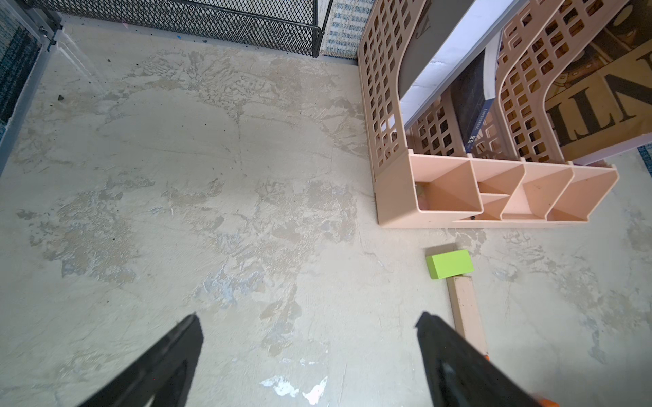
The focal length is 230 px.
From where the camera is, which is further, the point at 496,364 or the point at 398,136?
the point at 496,364

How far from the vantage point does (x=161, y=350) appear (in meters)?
0.073

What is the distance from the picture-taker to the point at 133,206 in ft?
0.881

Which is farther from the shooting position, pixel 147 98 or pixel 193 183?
pixel 147 98

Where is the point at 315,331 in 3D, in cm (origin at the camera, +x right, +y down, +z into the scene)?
(-0.2, 14.5, 26.7)

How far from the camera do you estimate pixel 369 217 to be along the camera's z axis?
32.3cm

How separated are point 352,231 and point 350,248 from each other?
22mm

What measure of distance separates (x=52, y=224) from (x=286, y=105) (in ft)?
1.007

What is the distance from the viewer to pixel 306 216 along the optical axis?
0.306 metres

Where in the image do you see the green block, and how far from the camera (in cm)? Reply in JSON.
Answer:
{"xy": [449, 264], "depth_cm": 31.4}

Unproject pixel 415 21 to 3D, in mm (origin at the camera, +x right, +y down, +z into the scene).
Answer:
(108, -182, 248)

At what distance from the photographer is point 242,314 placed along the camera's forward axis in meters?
0.258

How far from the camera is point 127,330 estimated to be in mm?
233

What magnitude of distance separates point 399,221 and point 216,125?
27.5 centimetres

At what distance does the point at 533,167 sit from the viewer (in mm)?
294

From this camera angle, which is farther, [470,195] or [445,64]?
[470,195]

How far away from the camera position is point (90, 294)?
236mm

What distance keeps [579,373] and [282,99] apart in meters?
0.560
